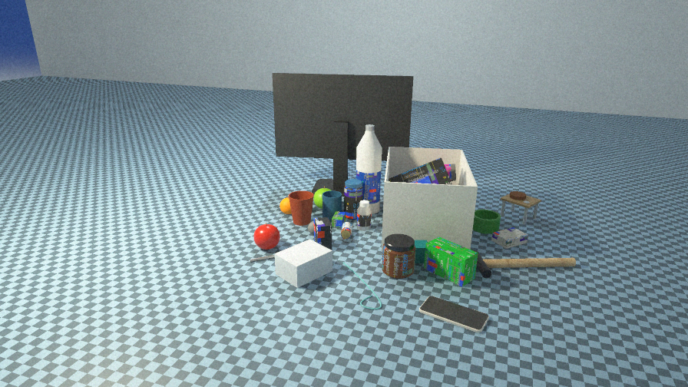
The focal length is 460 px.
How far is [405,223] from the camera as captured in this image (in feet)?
4.47

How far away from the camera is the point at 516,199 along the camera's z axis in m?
1.60

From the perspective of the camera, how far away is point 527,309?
1128mm

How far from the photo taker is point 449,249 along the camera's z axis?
1.24m

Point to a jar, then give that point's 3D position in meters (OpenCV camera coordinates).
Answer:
[398, 256], at (0.145, 0.165, 1.223)

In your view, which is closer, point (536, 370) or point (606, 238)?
point (536, 370)

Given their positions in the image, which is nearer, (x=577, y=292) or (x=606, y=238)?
(x=577, y=292)

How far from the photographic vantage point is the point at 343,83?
5.690 feet

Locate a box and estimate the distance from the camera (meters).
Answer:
(338, 219), 1.529 meters

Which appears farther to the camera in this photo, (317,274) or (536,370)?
(317,274)

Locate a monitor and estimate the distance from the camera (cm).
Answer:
[339,117], 178.3 cm

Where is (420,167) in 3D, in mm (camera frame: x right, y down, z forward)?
(243, -82, 1477)

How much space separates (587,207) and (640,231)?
0.702 ft

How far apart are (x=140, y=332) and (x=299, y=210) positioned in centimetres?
63.6

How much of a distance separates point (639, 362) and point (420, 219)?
2.017 feet

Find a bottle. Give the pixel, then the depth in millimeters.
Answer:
(364, 216), 1508 millimeters

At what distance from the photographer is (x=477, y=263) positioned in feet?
4.25

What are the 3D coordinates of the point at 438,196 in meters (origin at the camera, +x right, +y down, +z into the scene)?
(0.269, 0.008, 1.318)

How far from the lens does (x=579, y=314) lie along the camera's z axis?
1113mm

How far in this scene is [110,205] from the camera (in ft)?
5.61

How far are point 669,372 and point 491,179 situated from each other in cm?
116.0
